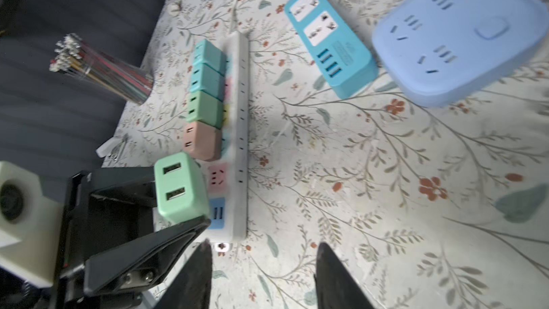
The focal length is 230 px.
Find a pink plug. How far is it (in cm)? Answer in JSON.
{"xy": [200, 141], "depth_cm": 28.8}
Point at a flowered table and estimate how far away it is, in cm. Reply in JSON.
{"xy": [407, 208], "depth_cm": 19.4}
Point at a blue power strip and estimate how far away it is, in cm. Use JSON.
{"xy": [333, 43], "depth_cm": 25.4}
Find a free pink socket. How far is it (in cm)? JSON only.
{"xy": [218, 176], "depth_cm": 30.3}
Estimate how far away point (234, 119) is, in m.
0.319
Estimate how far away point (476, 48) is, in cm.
17.3
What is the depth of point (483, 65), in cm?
16.7
